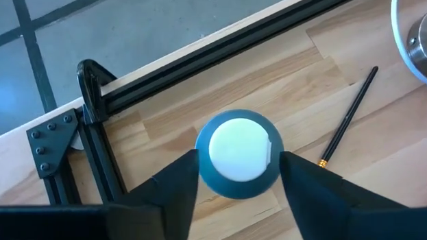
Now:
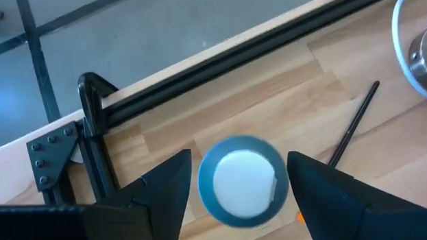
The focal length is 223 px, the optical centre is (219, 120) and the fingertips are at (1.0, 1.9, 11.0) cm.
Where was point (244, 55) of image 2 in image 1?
[242, 41]
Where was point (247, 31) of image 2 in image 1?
[246, 17]
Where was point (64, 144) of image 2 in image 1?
[64, 131]
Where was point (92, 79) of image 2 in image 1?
[90, 66]
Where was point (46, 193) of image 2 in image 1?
[47, 180]
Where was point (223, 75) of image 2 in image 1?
[221, 62]
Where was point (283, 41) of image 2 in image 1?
[282, 27]
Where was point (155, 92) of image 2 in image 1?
[154, 79]
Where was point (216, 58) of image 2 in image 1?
[215, 44]
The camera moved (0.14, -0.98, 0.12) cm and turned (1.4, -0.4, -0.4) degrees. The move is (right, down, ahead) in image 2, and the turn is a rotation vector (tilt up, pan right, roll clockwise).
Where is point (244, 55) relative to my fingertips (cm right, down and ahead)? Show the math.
Same point in image 1: (242, 41)
Lens distortion: small
Without the rotation = (242, 41) rotated by (-1.4, 0.4, 0.4) degrees = (244, 47)
Shift in y = 47 - 55 = -8 px, too small to triangulate
Estimated depth ≈ 26.6 cm
Right of the camera ≈ 2.9 cm
Down from the camera ≈ -7.9 cm
From the fingertips = (right, down, depth) - fingertips = (2.9, -7.9, 26.6) - (1.0, 1.9, 11.0) = (1.9, -9.8, 15.6) cm
Would closing now pinch that exact spot? no
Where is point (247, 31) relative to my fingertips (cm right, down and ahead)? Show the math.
Same point in image 1: (246, 17)
Lens distortion: small
Without the rotation = (246, 17) rotated by (-1.4, 0.4, 0.4) degrees = (248, 24)
Shift in y = 24 - 31 = -7 px, too small to triangulate
Estimated depth ≈ 27.9 cm
Right of the camera = (x - centre x) × depth / focal length = (247 - 219) × 27.9 / 223 = 3.5 cm
Down from the camera = (y - centre y) × depth / focal length = (31 - 120) × 27.9 / 223 = -11.1 cm
From the fingertips = (right, down, depth) - fingertips = (3.5, -11.1, 27.9) - (1.0, 1.9, 11.0) = (2.5, -13.0, 16.9) cm
Would closing now pinch that exact spot? no
